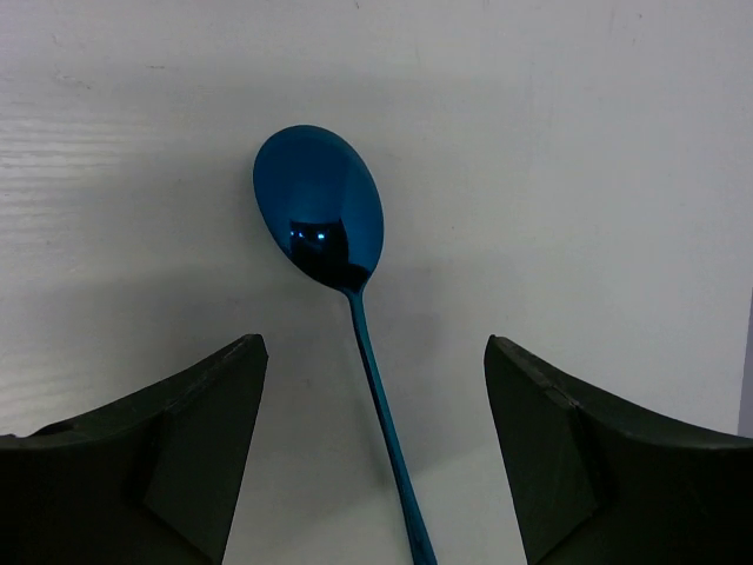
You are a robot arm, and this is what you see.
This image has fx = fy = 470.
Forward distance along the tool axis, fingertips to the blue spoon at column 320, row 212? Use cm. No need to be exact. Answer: 3 centimetres more.
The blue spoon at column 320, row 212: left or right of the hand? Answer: Left for the blue spoon at column 320, row 212.
